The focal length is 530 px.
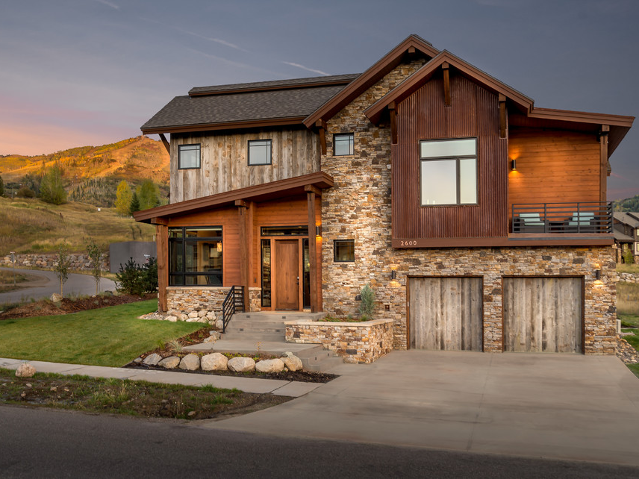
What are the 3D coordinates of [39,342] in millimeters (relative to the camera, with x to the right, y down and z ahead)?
(-7278, 2666, 14045)

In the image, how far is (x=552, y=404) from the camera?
9.23m

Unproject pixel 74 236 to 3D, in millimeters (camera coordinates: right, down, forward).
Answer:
(-25082, -348, 55256)

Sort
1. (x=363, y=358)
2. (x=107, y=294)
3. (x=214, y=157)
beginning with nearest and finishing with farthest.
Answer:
(x=363, y=358)
(x=214, y=157)
(x=107, y=294)

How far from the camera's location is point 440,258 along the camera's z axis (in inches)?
607

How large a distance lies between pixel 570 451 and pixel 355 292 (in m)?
9.81

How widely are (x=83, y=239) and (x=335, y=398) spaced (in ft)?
162

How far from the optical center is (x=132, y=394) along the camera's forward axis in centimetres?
956

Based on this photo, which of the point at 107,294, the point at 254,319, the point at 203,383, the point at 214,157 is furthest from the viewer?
the point at 107,294

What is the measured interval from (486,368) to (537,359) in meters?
2.10

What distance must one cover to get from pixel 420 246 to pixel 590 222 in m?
4.75

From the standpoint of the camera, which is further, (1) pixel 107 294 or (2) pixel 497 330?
(1) pixel 107 294

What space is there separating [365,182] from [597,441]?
34.8 feet

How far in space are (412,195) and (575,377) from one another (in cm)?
644

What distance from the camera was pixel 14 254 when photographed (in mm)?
45420

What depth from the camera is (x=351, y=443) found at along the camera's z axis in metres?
6.95

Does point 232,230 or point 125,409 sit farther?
point 232,230

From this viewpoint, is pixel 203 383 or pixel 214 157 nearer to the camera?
pixel 203 383

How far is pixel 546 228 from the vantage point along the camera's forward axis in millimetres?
14870

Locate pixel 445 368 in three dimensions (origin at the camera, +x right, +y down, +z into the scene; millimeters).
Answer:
(2985, 3053, 12631)

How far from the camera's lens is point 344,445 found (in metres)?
6.85

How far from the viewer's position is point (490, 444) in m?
6.90

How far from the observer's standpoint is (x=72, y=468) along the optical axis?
5.92m
